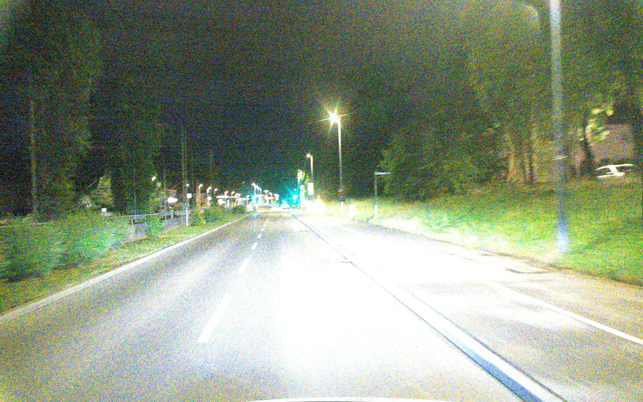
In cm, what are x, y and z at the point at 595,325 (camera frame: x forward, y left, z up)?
(609, -303, -137)

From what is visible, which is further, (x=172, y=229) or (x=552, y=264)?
(x=172, y=229)

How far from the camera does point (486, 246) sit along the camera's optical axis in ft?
46.5

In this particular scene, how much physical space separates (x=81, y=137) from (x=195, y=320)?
8.27m

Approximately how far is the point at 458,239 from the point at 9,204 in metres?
80.5

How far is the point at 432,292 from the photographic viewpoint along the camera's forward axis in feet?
28.2

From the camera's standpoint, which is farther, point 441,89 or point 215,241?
point 441,89

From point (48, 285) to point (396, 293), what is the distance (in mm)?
6835

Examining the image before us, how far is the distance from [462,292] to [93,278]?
7.55 metres

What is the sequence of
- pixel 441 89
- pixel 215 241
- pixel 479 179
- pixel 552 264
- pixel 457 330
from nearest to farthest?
1. pixel 457 330
2. pixel 552 264
3. pixel 215 241
4. pixel 441 89
5. pixel 479 179

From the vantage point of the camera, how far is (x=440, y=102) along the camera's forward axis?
3662 cm

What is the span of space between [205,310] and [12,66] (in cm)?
985

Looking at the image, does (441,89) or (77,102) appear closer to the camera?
(77,102)

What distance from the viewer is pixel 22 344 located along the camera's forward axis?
645cm

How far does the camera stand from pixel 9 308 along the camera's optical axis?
832cm

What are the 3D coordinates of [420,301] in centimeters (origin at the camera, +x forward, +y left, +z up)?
(800, -139, -146)

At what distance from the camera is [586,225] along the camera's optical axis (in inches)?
475

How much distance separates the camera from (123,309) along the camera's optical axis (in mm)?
8437

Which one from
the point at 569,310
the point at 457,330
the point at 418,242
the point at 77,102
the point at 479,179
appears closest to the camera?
the point at 457,330

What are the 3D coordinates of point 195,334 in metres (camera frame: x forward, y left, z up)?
(6.70, 1.62, -1.62)

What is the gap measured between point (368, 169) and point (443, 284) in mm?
62758

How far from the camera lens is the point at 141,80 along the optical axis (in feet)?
78.0

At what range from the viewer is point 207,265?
14.3 meters
